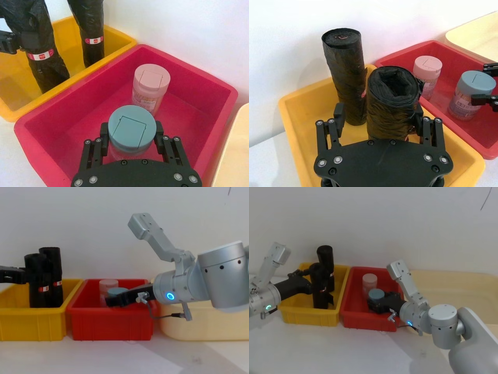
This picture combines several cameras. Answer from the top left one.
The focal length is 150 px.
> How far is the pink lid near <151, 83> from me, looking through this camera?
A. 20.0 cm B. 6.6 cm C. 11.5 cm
A.
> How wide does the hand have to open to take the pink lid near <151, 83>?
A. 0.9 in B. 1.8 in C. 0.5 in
B.
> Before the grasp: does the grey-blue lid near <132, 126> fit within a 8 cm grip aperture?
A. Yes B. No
A.
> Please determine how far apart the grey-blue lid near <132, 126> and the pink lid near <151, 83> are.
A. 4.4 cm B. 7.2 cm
B.
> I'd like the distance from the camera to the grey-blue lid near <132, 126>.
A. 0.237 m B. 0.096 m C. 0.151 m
C.
